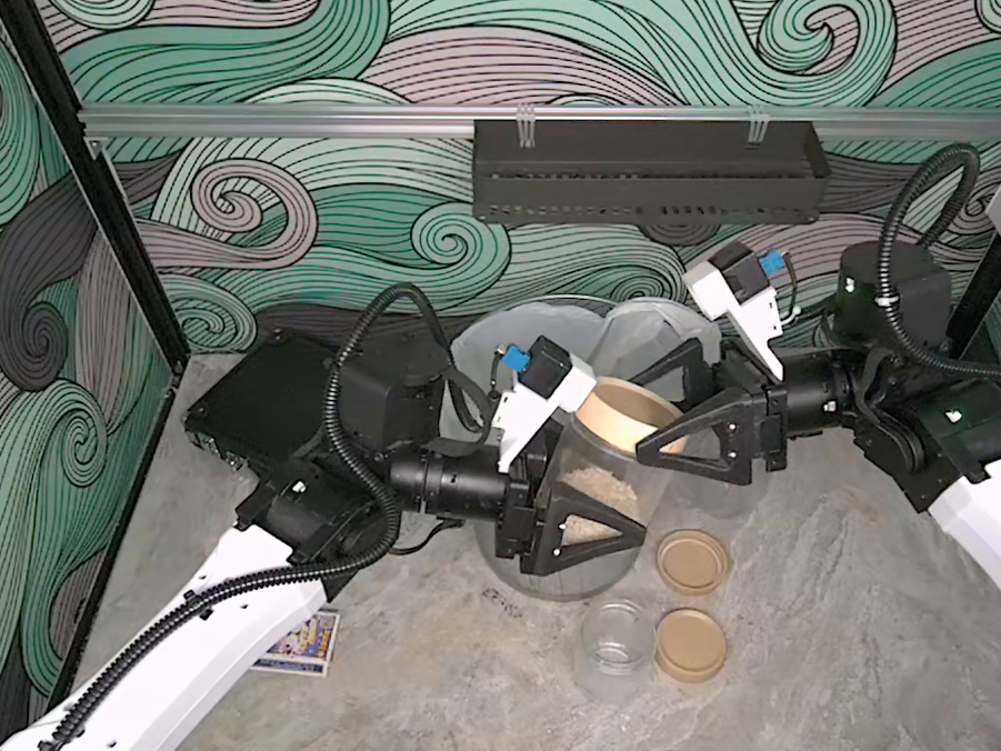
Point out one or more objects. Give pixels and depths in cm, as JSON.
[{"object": "small colourful card box", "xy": [309, 651], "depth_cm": 91.1}]
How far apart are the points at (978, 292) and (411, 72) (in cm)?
84.1
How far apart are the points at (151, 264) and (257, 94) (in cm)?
32.1
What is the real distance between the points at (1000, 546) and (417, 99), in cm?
79.4
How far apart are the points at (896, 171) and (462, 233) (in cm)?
57.6
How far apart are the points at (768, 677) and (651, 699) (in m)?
0.139
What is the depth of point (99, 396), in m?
1.066
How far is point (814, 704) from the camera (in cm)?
89.1
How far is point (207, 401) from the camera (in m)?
1.104
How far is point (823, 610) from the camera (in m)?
0.967
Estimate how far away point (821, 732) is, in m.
0.873
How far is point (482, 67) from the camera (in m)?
0.946
